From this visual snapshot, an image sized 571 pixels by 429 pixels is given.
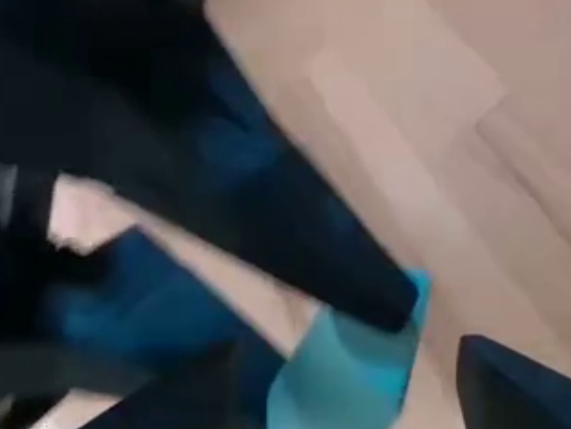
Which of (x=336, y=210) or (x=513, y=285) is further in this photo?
(x=513, y=285)

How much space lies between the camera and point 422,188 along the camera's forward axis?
0.260 m

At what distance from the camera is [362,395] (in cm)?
9.2

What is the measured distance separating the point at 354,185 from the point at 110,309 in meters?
0.177

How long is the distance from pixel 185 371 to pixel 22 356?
45mm

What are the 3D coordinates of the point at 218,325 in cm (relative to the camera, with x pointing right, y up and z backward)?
(-1.5, -2.4, -12.7)

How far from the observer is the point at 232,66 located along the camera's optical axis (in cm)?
11.6

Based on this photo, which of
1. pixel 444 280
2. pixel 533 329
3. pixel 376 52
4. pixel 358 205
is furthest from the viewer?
pixel 376 52

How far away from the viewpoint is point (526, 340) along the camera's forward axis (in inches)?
8.38

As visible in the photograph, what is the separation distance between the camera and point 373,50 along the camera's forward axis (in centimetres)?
30.4

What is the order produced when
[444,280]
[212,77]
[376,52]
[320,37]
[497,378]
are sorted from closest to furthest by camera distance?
[497,378] < [212,77] < [444,280] < [376,52] < [320,37]

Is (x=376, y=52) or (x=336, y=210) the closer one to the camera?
(x=336, y=210)

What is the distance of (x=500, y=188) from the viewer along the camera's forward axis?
9.38 inches

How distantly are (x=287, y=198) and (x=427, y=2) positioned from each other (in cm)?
22.8

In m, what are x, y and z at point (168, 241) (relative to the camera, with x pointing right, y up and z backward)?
(-0.070, -0.017, -0.356)

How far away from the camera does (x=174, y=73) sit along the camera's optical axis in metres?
0.109

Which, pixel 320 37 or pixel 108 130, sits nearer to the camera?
pixel 108 130

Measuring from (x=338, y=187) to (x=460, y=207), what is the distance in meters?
0.065

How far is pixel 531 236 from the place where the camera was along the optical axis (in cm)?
22.4

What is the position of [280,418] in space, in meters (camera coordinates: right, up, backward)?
(-0.001, -0.036, -0.103)

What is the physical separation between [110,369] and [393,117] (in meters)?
0.204

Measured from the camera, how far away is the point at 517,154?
0.783ft

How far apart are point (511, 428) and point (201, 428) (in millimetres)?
44
